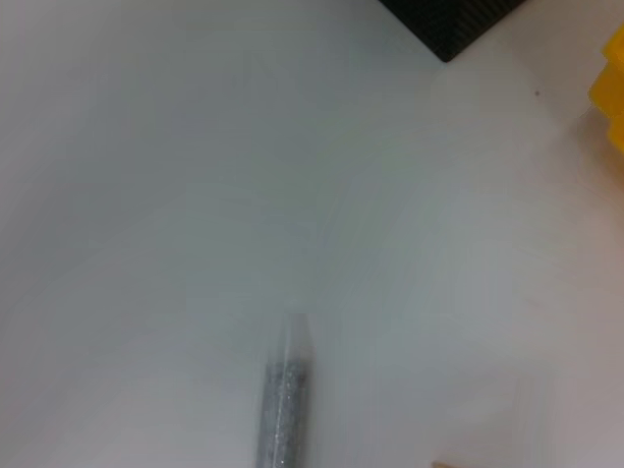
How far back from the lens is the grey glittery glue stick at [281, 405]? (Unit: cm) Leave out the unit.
20.5
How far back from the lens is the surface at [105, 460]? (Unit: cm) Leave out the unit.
21.0
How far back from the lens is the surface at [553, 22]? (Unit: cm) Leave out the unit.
23.6
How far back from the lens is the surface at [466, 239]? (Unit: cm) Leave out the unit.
21.8
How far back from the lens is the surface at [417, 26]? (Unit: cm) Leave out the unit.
23.1
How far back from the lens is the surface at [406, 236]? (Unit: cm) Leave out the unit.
22.0
